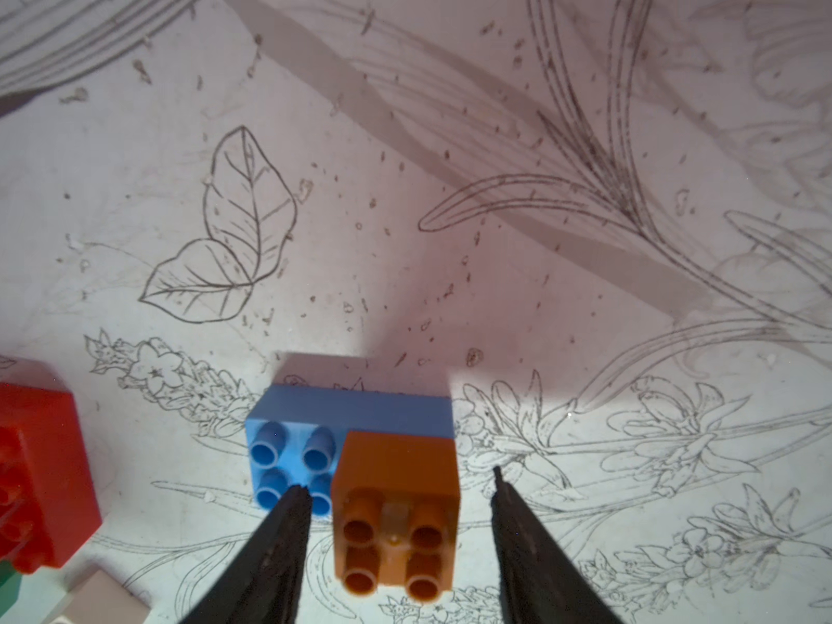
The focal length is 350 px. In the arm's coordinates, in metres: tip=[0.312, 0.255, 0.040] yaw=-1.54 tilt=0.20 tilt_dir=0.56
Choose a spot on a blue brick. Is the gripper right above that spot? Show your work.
Blue brick: at (340, 410)
Going straight down, the gripper lands at: (401, 505)
Gap right in the picture ~ -0.022 m
Gap up in the picture ~ 0.014 m
Picture right, in the arm's axes = (cos(yaw), sin(yaw)) = (cos(-1.54), sin(-1.54)) = (0.031, -1.000)
Picture up, in the arm's axes = (-sin(yaw), cos(yaw)) = (1.000, 0.031)
Move = gap right * picture right + gap up * picture up = -0.022 * (0.031, -1.000) + 0.014 * (1.000, 0.031) = (0.013, 0.022) m
Target = tip + move = (0.312, 0.255) + (0.013, 0.022) = (0.325, 0.277) m
Length of the move = sqrt(0.013**2 + 0.022**2) = 0.026 m
Lined up (within 0.02 m)? 0.026 >= 0.02, so no
